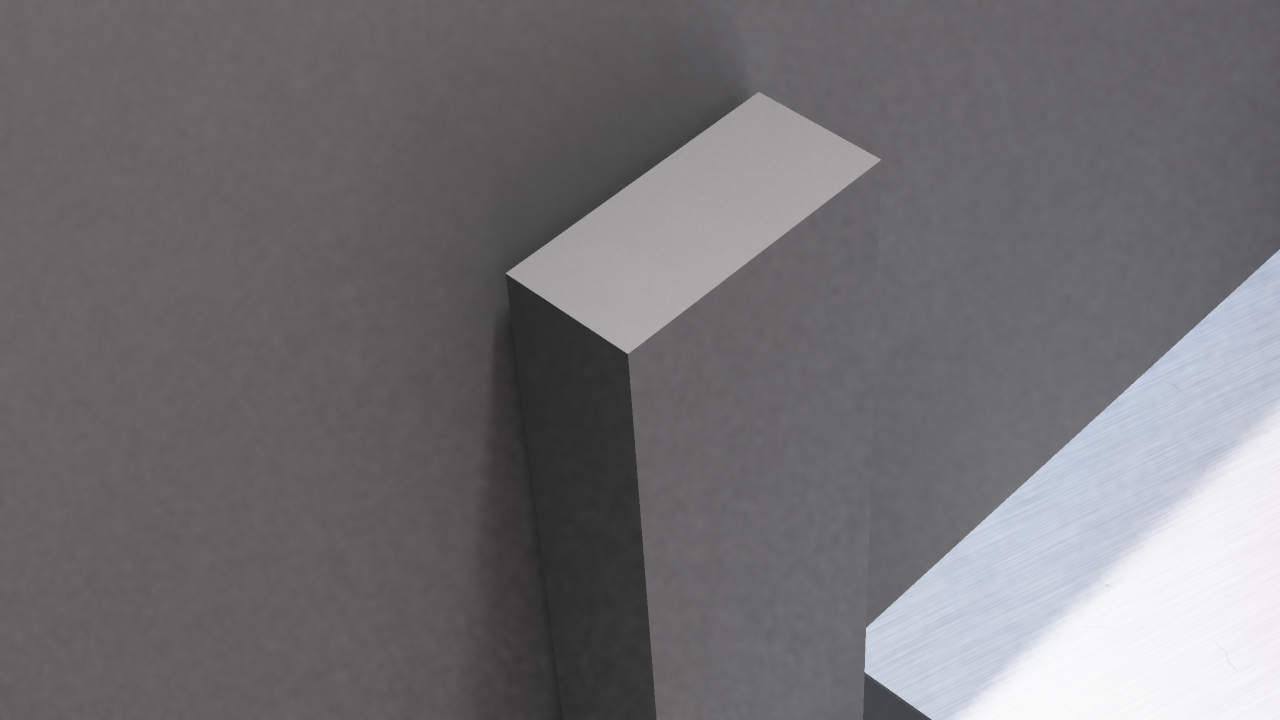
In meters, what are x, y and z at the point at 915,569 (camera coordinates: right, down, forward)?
(0.061, 0.046, 0.498)

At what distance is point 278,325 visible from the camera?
30.0 centimetres

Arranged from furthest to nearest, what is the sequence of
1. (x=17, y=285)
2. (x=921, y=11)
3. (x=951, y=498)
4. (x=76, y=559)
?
(x=951, y=498) → (x=921, y=11) → (x=76, y=559) → (x=17, y=285)

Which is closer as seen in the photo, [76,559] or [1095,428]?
[76,559]

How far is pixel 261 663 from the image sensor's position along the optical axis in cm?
33.4

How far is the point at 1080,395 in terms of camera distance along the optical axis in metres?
0.520

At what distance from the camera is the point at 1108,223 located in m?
0.484

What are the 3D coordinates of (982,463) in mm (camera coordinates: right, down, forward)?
(75, 23, 497)

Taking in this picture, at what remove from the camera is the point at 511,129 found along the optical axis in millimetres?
316

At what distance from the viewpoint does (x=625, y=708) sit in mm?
385

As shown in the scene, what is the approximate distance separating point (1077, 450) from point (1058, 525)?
30mm

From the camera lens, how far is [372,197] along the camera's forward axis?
301 millimetres

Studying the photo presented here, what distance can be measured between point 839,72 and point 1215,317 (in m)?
0.367

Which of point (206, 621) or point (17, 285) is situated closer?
point (17, 285)

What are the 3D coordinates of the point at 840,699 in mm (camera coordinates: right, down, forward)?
(38, 65, 433)

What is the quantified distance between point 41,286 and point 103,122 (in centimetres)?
2.1

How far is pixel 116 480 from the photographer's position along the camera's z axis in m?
0.291

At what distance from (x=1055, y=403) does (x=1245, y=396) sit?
195 millimetres

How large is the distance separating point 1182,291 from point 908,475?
0.344 ft

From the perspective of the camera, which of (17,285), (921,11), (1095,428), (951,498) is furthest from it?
(1095,428)

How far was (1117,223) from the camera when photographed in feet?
1.600

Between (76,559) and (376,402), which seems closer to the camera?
(76,559)

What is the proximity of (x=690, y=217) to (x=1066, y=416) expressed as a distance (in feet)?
0.682
